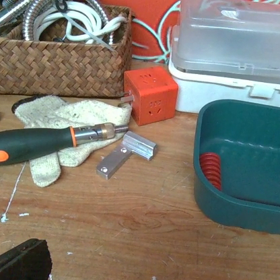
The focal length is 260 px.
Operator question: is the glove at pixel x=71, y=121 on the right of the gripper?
no
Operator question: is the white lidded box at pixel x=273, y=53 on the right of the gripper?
yes
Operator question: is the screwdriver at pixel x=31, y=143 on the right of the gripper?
no
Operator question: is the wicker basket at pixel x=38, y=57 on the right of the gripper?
no
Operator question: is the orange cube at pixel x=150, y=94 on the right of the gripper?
no
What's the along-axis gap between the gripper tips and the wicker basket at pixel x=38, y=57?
30.2 centimetres
